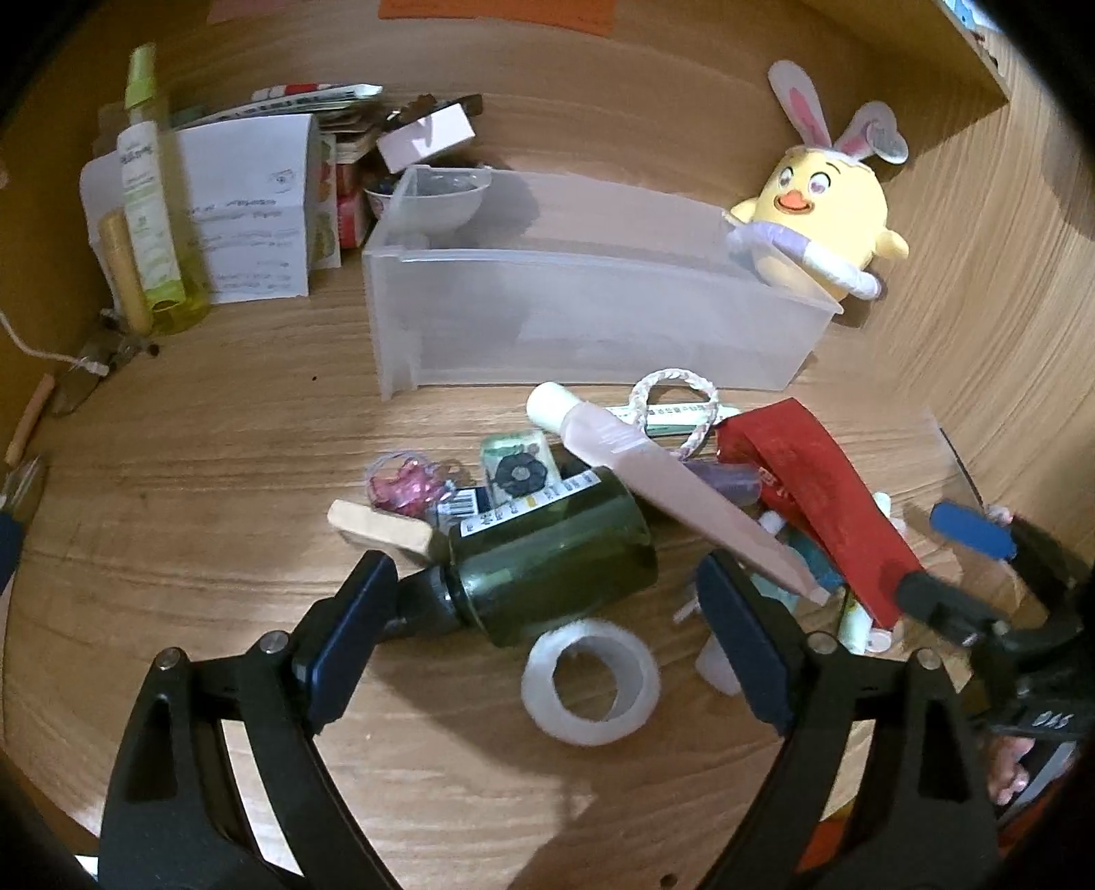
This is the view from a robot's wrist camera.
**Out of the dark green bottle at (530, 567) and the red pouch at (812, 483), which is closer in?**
The dark green bottle.

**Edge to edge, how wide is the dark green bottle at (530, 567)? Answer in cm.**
3.7 cm.

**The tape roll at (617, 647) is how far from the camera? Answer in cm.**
11.4 cm.

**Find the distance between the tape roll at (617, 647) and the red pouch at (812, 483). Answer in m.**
0.117 m.

